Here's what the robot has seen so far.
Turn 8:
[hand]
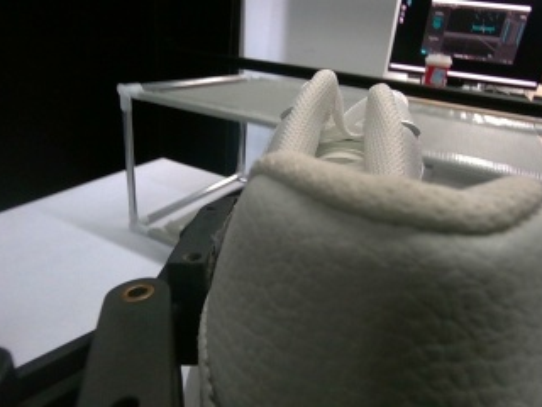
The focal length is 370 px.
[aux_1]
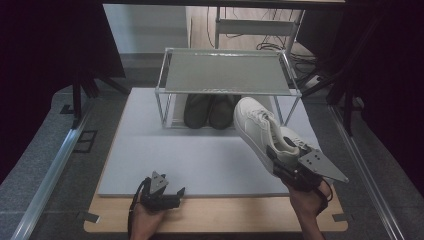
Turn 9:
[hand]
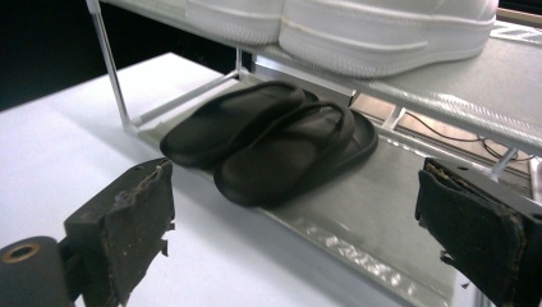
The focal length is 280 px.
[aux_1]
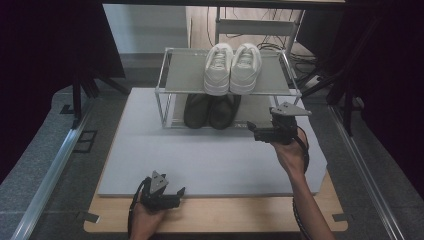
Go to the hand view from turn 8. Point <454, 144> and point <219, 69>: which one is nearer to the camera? Should be point <454, 144>.
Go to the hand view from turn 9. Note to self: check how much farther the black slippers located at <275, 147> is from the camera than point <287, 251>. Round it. Estimated 7 centimeters.
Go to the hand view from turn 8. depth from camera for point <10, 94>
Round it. That's 109 centimeters.
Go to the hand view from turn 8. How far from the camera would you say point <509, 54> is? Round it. About 143 centimeters from the camera.
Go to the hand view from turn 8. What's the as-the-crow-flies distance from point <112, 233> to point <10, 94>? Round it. My estimate is 86 centimeters.
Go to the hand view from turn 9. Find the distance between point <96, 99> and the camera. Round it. Close to 47 centimeters.
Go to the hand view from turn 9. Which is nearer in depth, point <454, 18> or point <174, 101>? Point <454, 18> is closest.
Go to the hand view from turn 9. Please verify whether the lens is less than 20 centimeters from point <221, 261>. No.
